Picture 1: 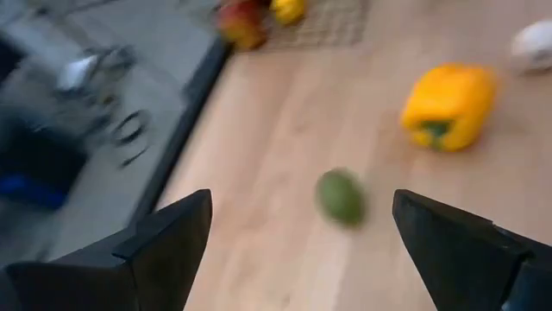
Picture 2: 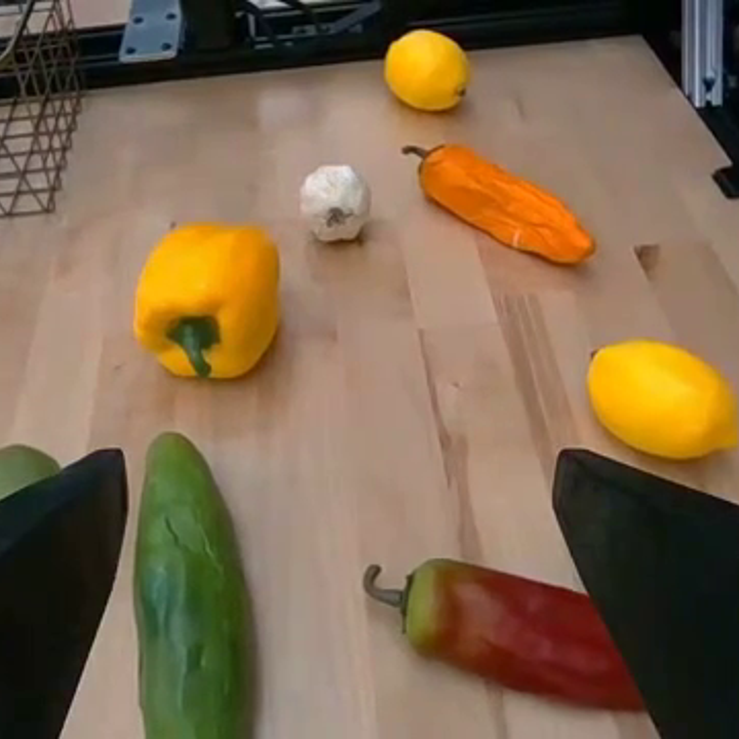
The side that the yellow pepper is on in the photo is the left.
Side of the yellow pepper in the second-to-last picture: right.
